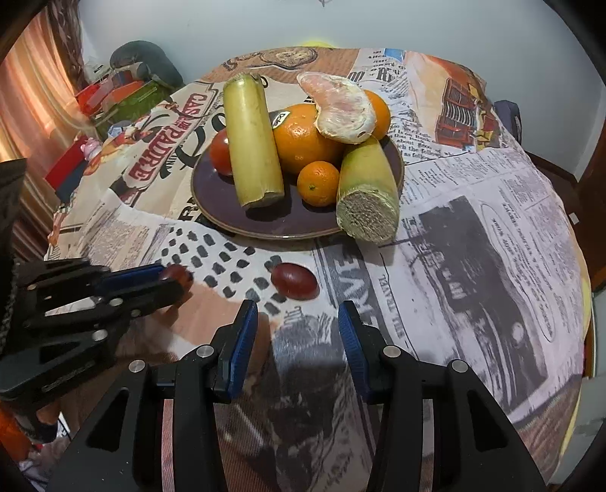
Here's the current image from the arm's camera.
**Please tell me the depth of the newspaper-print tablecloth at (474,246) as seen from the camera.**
140 mm

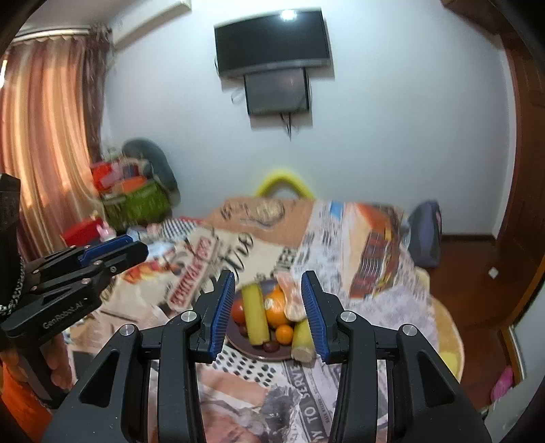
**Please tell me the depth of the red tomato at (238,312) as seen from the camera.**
352 mm

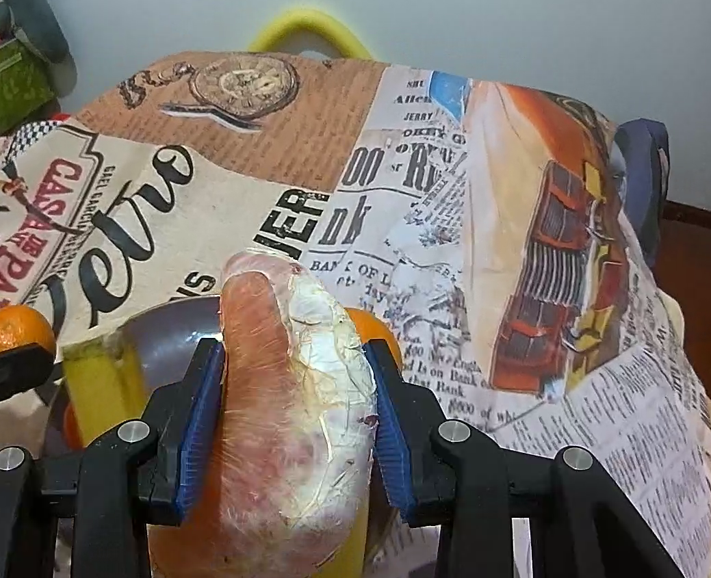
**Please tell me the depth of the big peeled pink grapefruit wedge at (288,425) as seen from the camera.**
93 mm

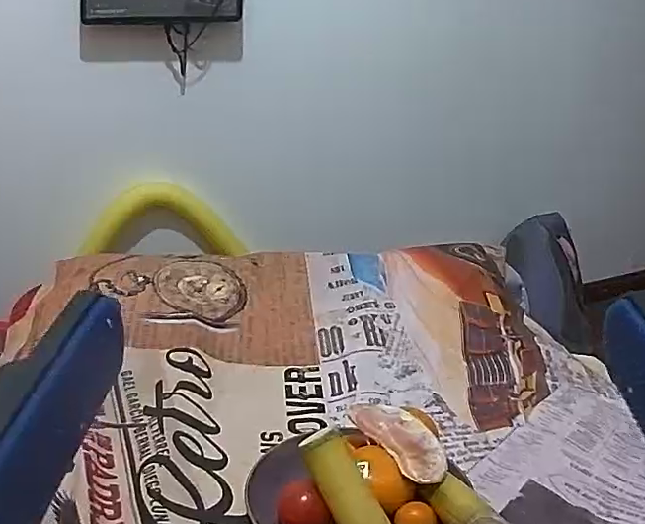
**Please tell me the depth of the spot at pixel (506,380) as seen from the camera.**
683 mm

